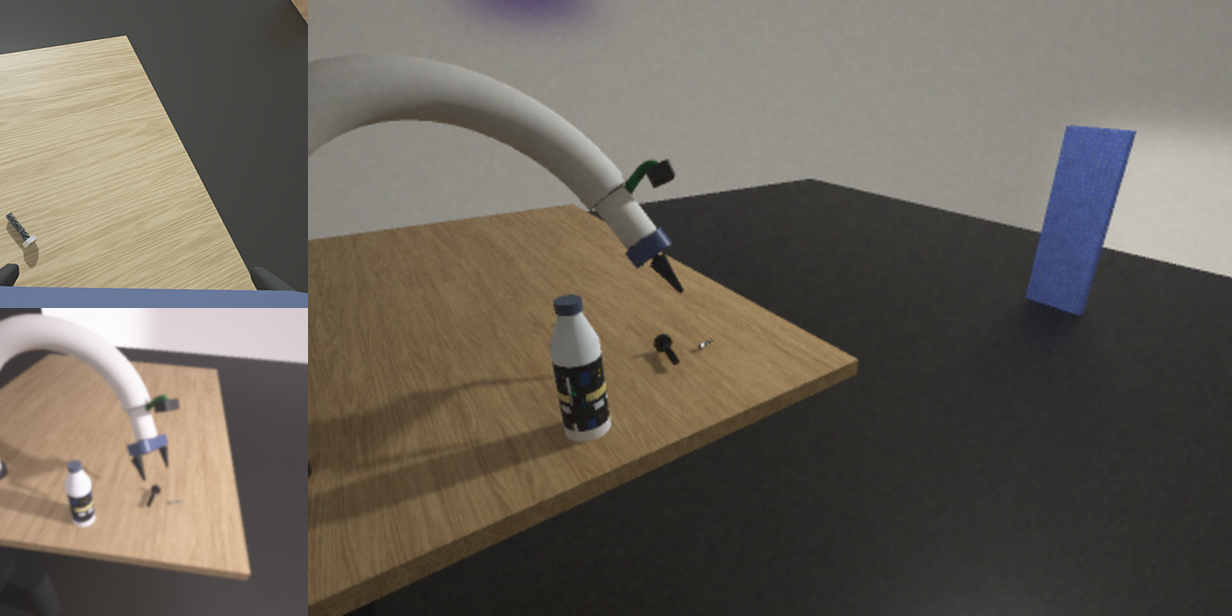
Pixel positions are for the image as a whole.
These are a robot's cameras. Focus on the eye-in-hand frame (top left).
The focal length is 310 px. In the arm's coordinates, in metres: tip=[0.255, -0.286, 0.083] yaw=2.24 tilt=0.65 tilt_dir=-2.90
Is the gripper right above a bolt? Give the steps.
Bolt: pixel (21, 231)
Spot straight below the gripper: (86, 282)
Error right in the image ≈ -0.054 m
Error up in the image ≈ 0.035 m
Image right, in the arm's axes = (cos(yaw), sin(yaw)) = (cos(2.24), sin(2.24)) = (-0.620, 0.784)
Image up, in the arm's axes = (-sin(yaw), cos(yaw)) = (-0.784, -0.620)
Move = error right × image right + error up × image up = -0.054 × (-0.620, 0.784) + 0.035 × (-0.784, -0.620) = (0.006, -0.064) m
Target = tip + move = (0.255, -0.286) + (0.006, -0.064) = (0.261, -0.350) m
Length of the move = √(0.006² + (-0.064)²) = 0.064 m
Lined up (within 0.02 m)? 0.064 ≥ 0.02, so no
